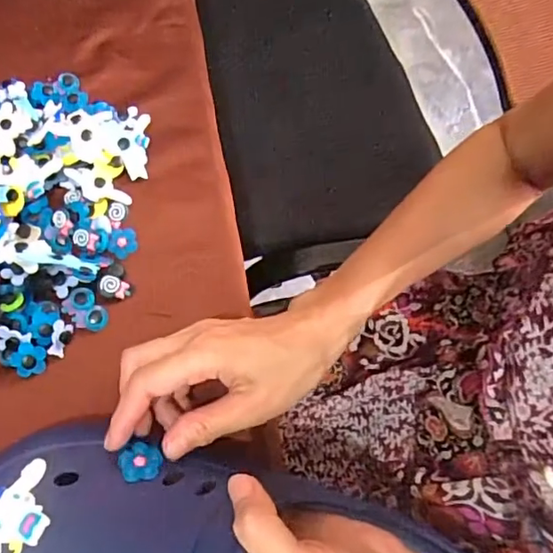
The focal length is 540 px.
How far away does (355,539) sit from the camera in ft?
0.953

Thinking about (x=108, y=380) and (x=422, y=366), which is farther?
(x=422, y=366)

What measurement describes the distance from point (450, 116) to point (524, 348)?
1155mm

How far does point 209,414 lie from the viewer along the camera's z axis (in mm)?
313

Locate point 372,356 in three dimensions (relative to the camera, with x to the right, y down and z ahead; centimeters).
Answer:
(7.6, 6.7, 48.6)

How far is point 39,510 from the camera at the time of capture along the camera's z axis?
28.1 cm

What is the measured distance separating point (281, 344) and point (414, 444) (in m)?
0.177

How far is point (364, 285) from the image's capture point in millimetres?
364

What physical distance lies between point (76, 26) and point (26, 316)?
0.313m

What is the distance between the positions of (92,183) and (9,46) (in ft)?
0.636

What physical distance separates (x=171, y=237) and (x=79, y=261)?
81mm

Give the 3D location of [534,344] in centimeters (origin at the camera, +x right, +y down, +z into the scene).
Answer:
(14.1, 3.7, 34.4)

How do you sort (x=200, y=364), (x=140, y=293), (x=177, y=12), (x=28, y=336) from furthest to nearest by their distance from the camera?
1. (x=177, y=12)
2. (x=140, y=293)
3. (x=28, y=336)
4. (x=200, y=364)

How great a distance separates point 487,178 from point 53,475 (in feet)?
1.148

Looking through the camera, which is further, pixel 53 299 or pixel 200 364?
pixel 53 299

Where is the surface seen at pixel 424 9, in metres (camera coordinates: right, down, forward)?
(0.396, -0.747, 1.589)

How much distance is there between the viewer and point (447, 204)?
0.409 metres

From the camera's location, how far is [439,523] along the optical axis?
41.5 cm

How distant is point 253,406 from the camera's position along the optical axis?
1.029 feet

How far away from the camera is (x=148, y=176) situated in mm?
448

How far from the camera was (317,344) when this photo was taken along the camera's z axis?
33.3cm

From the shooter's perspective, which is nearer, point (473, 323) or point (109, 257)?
point (109, 257)

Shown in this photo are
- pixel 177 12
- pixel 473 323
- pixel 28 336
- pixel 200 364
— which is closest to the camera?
pixel 200 364
